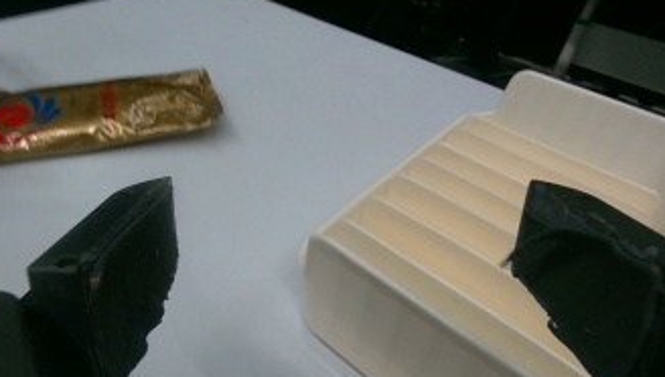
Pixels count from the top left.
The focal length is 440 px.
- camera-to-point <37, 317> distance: 6 cm.
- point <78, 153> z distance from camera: 34 cm.
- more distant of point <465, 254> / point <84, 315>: Point <465, 254>.
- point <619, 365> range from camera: 7 cm.
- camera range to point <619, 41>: 154 cm.
